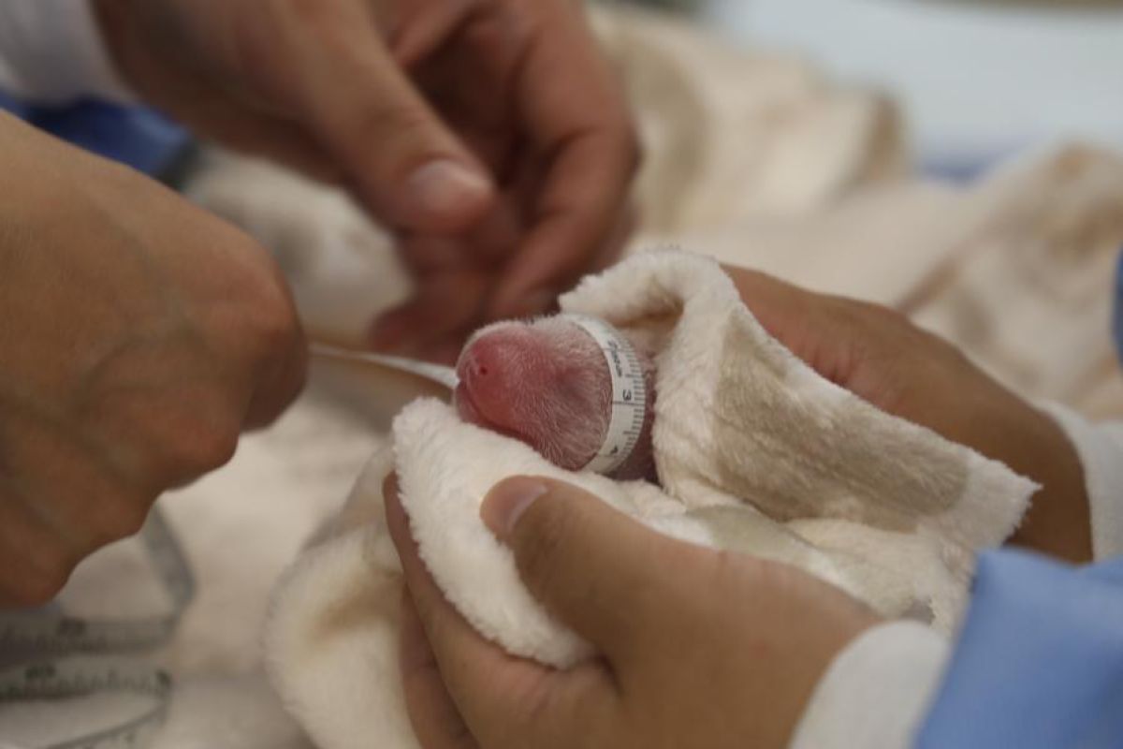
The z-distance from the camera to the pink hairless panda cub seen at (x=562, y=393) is 0.366 m.
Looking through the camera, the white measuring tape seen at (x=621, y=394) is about 0.370 m away.
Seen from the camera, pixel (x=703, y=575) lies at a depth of 0.331 m.
